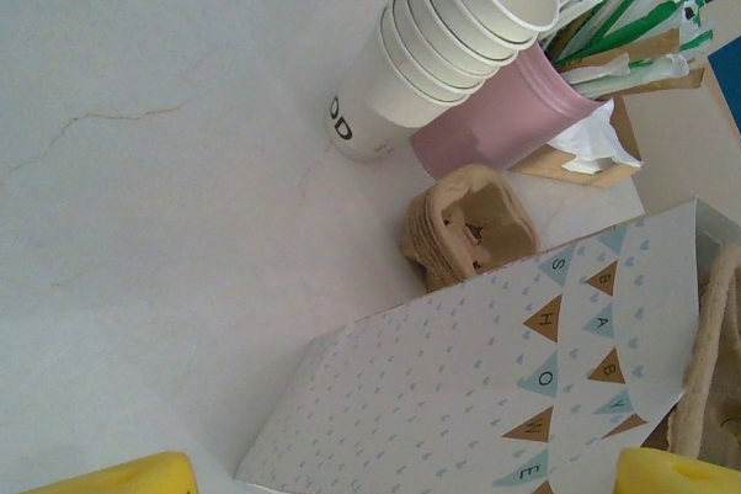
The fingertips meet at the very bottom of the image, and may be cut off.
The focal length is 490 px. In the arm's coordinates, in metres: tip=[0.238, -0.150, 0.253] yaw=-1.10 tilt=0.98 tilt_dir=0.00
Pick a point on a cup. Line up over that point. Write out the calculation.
Cup: at (512, 19)
Where the gripper would land: (172, 486)
Gap right in the image ≈ 0.109 m
Gap up in the image ≈ 0.247 m
Image right, in the arm's axes = (cos(yaw), sin(yaw)) = (cos(-1.10), sin(-1.10)) = (0.454, -0.891)
Image up, in the arm's axes = (-sin(yaw), cos(yaw)) = (0.891, 0.454)
Move = gap right × image right + gap up × image up = 0.109 × (0.454, -0.891) + 0.247 × (0.891, 0.454) = (0.270, 0.015) m
Target = tip + move = (0.238, -0.150) + (0.270, 0.015) = (0.508, -0.135) m
Distance to move = √(0.270² + 0.015²) = 0.270 m
Lined up before moving (within 0.02 m)? 0.270 ≥ 0.02, so no
